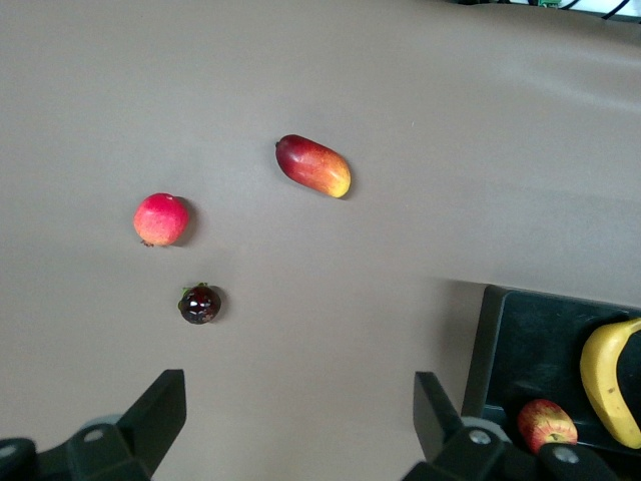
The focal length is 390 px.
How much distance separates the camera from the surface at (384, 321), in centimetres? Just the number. 60.9
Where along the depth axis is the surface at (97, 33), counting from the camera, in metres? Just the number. 0.623
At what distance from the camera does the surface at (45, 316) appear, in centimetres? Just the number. 66.8
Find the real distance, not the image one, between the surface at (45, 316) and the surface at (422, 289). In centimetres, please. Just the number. 64.1
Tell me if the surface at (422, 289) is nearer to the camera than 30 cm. No
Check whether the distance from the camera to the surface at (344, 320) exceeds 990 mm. No
